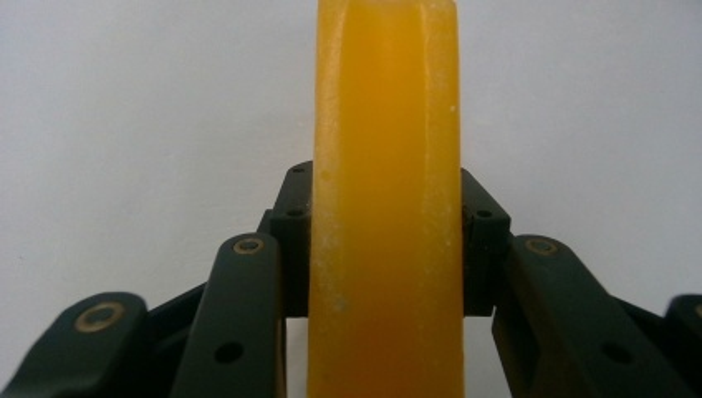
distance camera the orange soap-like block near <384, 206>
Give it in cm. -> Approximately 8 centimeters.
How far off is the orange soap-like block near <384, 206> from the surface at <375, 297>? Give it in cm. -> Best guess: 2 centimeters.
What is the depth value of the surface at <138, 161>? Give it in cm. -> Around 14 centimeters.
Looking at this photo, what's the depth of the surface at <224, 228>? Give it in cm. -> Roughly 14 centimeters.
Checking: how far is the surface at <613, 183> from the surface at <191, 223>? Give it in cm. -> I get 16 centimeters.
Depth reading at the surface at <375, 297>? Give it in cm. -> Around 8 centimeters.
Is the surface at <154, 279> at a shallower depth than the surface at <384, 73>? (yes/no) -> no
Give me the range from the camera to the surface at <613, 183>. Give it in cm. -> It's roughly 14 centimeters from the lens.
